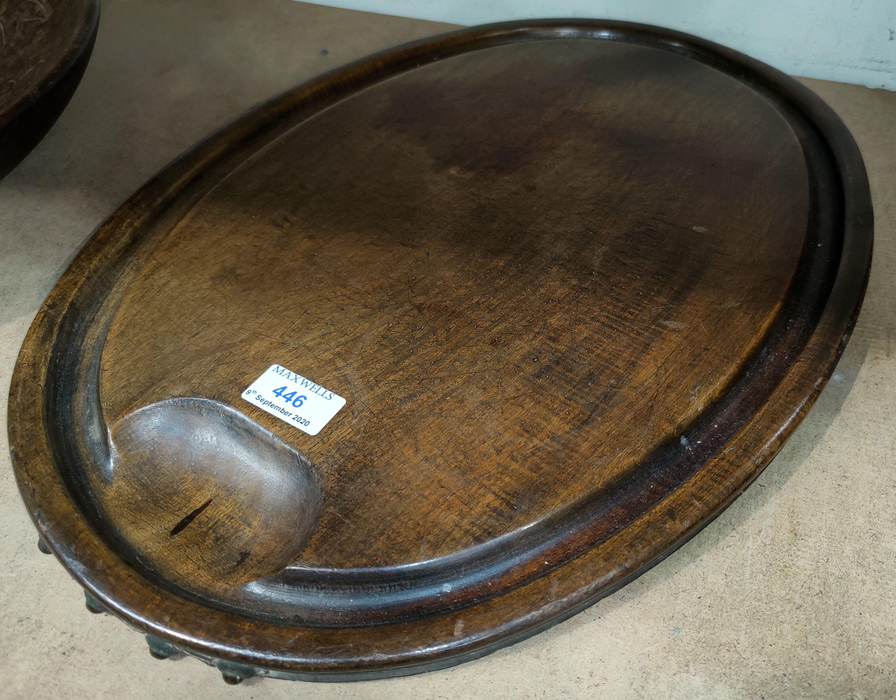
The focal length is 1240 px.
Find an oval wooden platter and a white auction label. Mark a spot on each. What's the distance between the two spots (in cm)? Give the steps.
Oval wooden platter: at (454, 341), depth ≈ 56.0 cm
White auction label: at (294, 399), depth ≈ 53.9 cm
Gap across the image ≈ 7.4 cm
Depth gap = 56.0 - 53.9 = 2.1 cm
Total distance = √(gap across the image² + depth gap²) = √(7.4² + 2.1²) = 7.7 cm
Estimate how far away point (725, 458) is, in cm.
51.9
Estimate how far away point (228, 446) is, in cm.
53.7
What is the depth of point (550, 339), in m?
0.559
